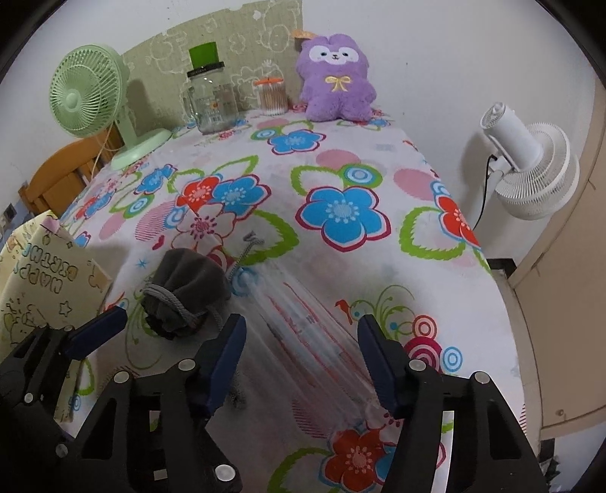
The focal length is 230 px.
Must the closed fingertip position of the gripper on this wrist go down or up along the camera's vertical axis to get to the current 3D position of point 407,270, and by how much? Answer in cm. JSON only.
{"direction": "up", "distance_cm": 2.9}

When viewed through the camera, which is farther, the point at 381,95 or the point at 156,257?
the point at 381,95

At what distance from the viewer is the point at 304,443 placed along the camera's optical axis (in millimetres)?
95

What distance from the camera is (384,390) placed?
2.87 inches

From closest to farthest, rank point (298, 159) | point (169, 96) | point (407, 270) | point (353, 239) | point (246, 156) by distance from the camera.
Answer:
point (407, 270), point (353, 239), point (298, 159), point (246, 156), point (169, 96)

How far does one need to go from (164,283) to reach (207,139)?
349mm

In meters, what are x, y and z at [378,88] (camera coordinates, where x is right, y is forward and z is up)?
(0.180, 0.409, 0.395)

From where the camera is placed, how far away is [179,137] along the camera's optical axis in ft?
1.36

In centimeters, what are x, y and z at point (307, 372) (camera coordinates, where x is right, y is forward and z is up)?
(0.4, 11.9, -6.2)

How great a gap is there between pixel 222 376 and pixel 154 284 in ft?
0.26

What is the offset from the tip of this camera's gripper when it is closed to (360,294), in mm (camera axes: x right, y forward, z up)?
(38, 19, 14)

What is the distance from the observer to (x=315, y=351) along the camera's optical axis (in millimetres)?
126

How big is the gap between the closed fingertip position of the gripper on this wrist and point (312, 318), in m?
0.01

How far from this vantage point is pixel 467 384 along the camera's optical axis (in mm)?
61

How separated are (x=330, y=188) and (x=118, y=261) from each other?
0.769ft

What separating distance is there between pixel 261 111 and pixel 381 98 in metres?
0.28

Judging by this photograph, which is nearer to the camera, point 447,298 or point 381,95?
point 447,298

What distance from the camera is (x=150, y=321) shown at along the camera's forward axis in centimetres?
11.9

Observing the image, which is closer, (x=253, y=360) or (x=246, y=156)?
(x=253, y=360)

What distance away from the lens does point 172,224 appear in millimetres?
214

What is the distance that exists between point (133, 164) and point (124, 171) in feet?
0.10

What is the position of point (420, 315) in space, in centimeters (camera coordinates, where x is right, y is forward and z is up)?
(7.7, 13.4, -3.6)

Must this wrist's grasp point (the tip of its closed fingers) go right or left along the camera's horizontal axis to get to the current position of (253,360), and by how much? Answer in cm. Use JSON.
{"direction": "left", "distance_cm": 2.9}

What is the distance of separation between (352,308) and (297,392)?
0.203ft

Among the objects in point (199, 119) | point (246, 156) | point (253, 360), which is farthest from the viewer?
point (199, 119)

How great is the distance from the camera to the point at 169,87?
393mm

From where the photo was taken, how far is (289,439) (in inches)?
3.79
